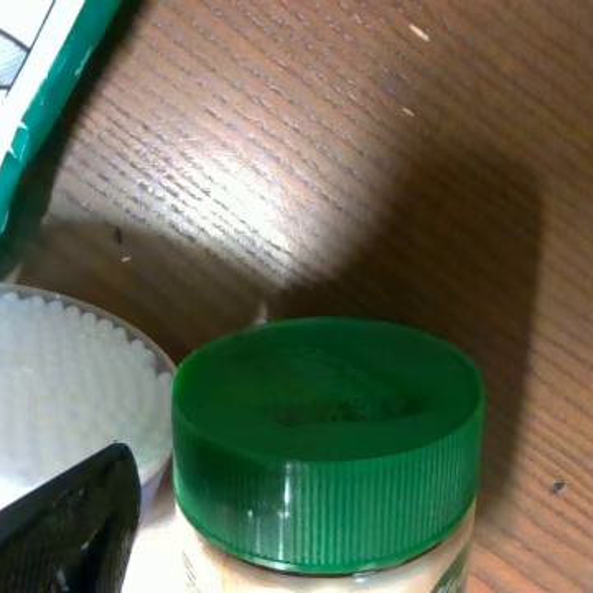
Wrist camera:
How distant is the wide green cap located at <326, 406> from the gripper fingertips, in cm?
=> roughly 1.7 cm
